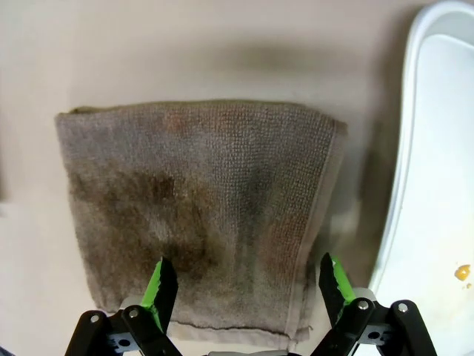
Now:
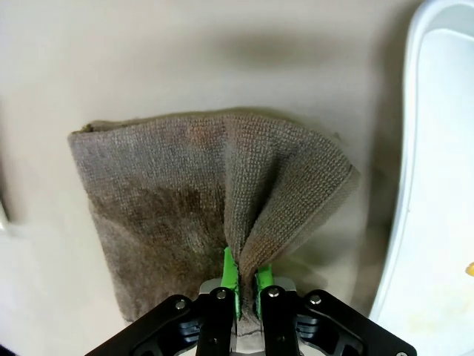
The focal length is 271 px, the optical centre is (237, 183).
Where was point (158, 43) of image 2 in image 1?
[149, 31]
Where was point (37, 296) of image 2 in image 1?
[16, 280]
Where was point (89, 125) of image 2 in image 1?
[76, 109]
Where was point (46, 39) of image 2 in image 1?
[43, 23]
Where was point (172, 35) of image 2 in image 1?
[163, 25]
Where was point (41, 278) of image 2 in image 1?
[21, 262]
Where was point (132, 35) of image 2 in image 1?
[125, 22]
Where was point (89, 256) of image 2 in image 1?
[69, 241]
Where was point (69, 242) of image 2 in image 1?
[50, 226]
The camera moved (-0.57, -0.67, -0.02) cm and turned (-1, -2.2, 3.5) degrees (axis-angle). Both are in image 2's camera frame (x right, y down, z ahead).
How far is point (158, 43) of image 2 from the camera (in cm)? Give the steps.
In image 1: (149, 31)
Lens distortion: too large to triangulate
Depth ≈ 12.1 cm
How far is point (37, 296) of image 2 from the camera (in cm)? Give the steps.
In image 1: (16, 280)
Lens distortion: too large to triangulate
Depth ≈ 21.2 cm
